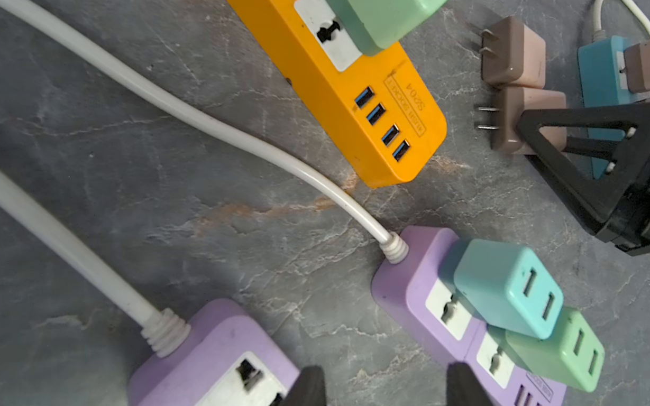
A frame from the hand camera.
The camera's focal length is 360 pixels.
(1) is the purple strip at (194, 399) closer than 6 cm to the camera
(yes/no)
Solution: No.
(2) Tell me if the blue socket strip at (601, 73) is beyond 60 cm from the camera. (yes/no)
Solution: No.
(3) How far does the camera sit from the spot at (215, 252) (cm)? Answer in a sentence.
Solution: The camera is separated from the spot at (215, 252) by 16.9 cm.
